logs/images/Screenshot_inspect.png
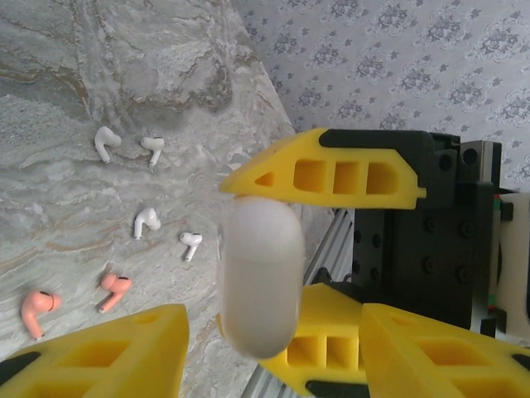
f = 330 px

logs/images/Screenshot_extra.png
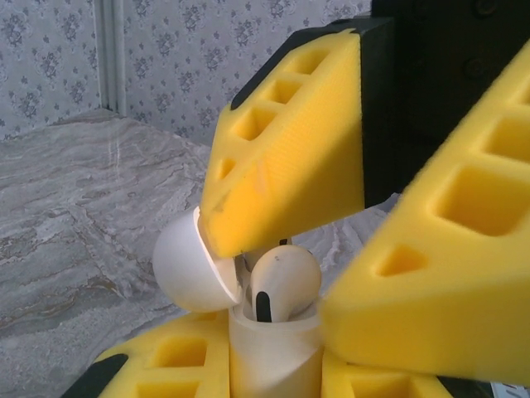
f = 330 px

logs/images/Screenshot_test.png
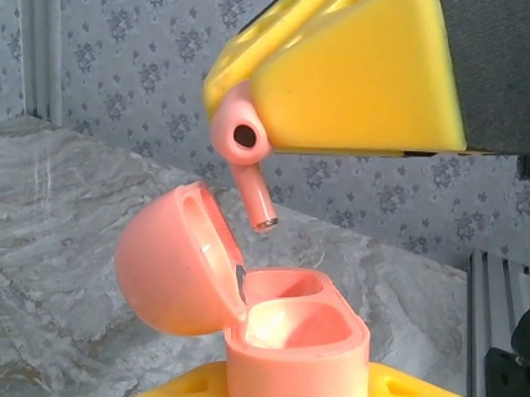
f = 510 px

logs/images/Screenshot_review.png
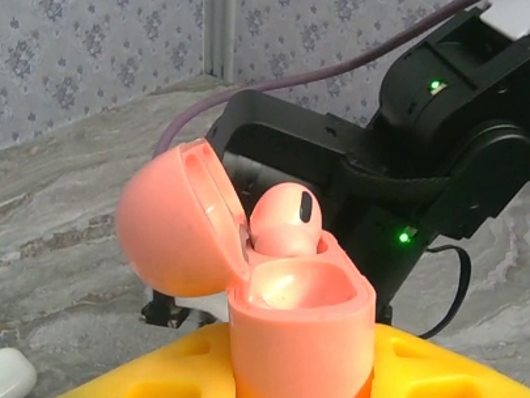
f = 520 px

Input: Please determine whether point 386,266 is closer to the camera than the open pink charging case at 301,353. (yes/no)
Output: No
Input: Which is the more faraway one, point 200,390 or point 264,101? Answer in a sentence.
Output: That would be point 264,101.
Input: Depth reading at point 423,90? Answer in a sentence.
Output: That's 225 mm.
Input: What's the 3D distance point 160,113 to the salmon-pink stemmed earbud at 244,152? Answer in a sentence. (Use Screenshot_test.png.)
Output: The distance is about 739 mm.
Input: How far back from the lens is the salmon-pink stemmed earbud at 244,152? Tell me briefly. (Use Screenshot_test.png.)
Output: Estimated at 100 mm.
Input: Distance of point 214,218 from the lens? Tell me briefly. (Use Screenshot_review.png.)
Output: 67 mm or so.
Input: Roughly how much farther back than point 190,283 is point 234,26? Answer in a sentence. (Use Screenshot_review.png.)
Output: I'd say 864 mm.
